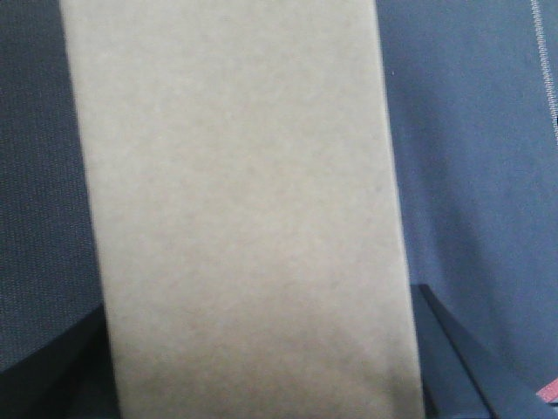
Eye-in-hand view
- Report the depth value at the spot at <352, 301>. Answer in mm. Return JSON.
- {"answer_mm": 69}
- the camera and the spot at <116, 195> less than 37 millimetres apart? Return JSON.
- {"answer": false}
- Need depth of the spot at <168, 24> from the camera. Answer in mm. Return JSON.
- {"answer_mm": 69}
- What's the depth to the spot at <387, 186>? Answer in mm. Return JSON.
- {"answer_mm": 70}
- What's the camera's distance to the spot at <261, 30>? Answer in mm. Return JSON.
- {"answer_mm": 69}
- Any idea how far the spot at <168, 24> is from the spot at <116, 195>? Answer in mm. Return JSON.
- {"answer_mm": 29}
